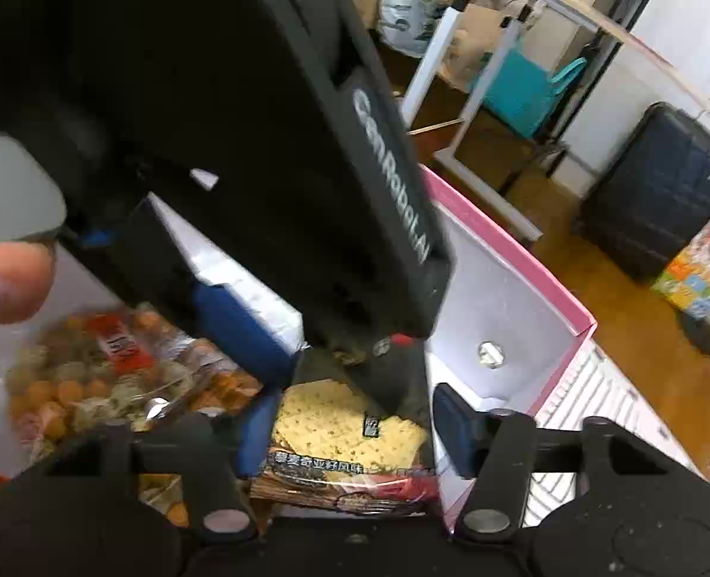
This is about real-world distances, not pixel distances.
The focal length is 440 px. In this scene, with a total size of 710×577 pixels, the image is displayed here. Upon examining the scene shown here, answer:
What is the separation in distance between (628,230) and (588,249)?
0.512ft

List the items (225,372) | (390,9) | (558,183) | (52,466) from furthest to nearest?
(558,183) → (390,9) → (225,372) → (52,466)

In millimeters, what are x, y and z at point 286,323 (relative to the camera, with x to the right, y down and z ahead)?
(-45, 23, 290)

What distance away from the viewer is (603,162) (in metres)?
1.364

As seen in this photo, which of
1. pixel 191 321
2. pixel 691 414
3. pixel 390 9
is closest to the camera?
pixel 191 321

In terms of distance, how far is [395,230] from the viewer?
0.083m

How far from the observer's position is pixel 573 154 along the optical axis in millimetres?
1428

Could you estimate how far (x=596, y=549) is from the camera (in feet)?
0.150

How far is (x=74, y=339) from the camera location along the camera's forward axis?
7.89 inches

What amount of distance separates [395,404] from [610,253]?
1436 mm

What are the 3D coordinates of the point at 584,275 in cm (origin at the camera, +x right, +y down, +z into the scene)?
(70.0, -4.1, 121.9)

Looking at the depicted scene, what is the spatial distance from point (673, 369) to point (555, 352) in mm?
1269

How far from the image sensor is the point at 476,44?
3.891 ft

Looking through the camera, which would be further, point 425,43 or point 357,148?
point 425,43

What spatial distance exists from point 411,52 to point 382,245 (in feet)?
5.125

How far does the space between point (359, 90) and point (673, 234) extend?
1450 mm

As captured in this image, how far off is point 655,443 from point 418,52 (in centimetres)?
144.0

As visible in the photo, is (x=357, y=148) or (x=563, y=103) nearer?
(x=357, y=148)

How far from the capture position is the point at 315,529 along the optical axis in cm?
5.6

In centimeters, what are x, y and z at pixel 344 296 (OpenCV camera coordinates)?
(-0.3, 0.2, 11.5)

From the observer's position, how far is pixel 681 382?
108.6 centimetres

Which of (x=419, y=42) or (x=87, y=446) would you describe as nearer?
(x=87, y=446)

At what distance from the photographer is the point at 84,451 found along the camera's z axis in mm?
71
